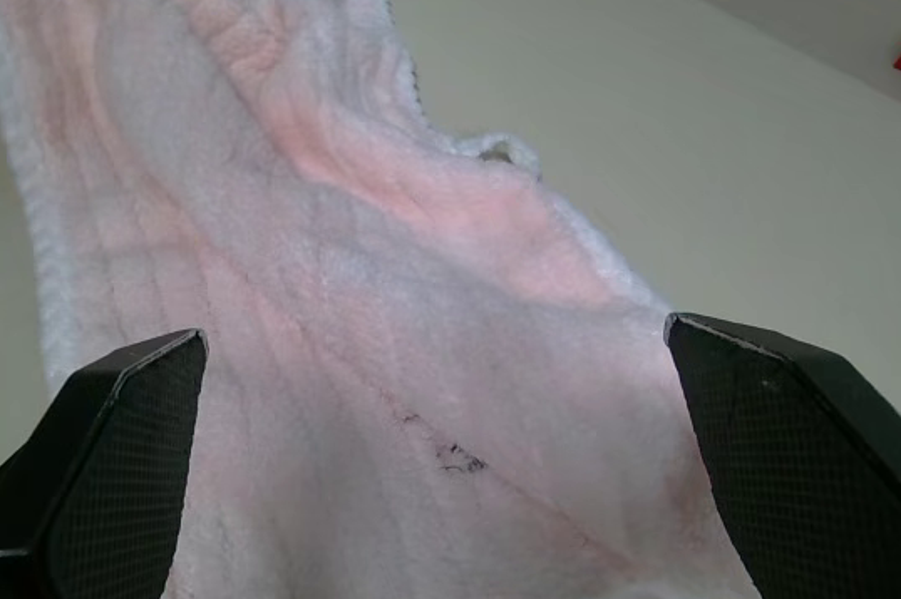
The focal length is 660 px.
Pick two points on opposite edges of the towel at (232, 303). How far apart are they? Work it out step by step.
Physical size: about 15.9 cm
Edges: (46, 361), (564, 202)
Apparent size = sqrt((564 - 46)^2 + (361 - 202)^2) = 542 px
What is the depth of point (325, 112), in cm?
23.0
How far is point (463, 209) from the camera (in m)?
0.221
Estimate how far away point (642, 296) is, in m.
0.189
